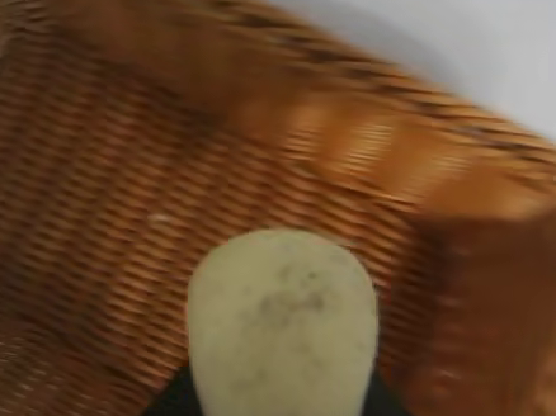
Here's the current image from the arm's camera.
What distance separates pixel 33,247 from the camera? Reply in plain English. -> 29.6 cm or so.
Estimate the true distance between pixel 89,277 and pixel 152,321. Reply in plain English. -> Looks like 3.5 cm.
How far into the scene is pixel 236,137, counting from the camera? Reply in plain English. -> Its depth is about 30.0 cm.
